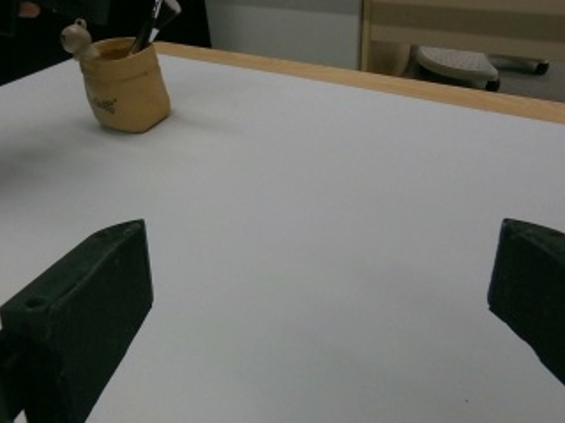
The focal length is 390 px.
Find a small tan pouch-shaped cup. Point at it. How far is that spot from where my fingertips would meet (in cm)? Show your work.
Where the fingertips would meet: pixel (315, 233), depth ≈ 11.2 cm
Small tan pouch-shaped cup: pixel (126, 89), depth ≈ 37.4 cm
Forward = object depth - fingertip depth = 37.4 - 11.2 = 26.2 cm
Right of the fingertips ≈ -16.5 cm
Down from the fingertips ≈ -12.6 cm
Straight-line distance = sqrt(forward^2 + right^2 + down^2) = sqrt(26.2^2 + (-16.5)^2 + (-12.6)^2) = 33.4 cm
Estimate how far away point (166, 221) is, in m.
0.293
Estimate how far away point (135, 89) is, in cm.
37.8
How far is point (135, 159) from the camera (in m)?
0.365
